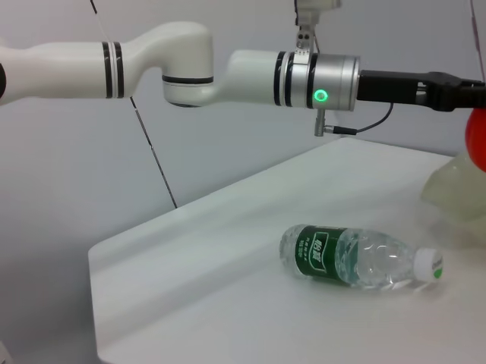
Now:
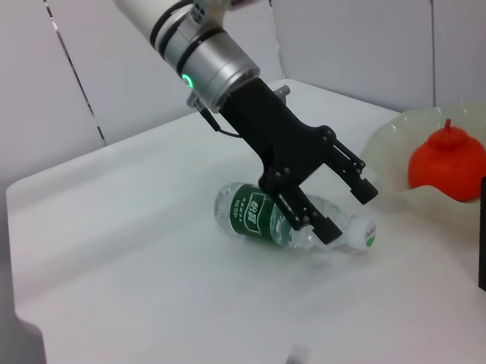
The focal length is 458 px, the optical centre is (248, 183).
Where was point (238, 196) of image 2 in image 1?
[302, 237]
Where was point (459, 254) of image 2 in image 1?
out of view
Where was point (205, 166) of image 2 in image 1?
[269, 218]
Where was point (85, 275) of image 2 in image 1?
[162, 321]
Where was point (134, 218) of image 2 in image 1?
[204, 269]
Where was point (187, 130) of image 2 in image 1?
[250, 189]
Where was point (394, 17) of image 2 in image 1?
[442, 67]
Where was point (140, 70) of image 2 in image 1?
[206, 138]
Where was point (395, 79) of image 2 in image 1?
[450, 124]
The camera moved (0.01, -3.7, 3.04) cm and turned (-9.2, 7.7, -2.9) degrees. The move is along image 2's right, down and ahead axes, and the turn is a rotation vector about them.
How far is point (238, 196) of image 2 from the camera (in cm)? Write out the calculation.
Match in image 1: (302, 237)
Lens distortion: small
With the camera's turn undone = (302, 237) rotated by (9.2, -7.7, 2.9) degrees = (239, 164)
Shift in y = 164 − 196 = -32 px
Pixels from centre = 164 − 183 = -19 px
Depth = (focal length × move down − pixels from centre × move ahead) ÷ shift = (458 × (-3.7) − (-19) × 3.04) ÷ (-32) = (-1694.6 − (-57.76)) ÷ (-32) = -1636.84 ÷ (-32) = 51.2 cm
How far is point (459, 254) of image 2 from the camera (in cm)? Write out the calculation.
Match in image 1: out of view, so can't triangulate
Depth ≈ 43.8 cm
